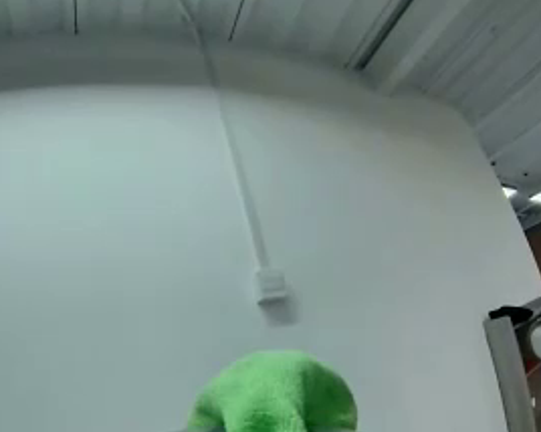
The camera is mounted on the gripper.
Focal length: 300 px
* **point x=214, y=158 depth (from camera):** 1014 mm
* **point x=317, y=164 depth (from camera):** 1187 mm
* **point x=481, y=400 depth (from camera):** 939 mm
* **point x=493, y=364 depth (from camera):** 1058 mm
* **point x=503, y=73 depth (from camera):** 1986 mm
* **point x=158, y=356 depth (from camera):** 640 mm
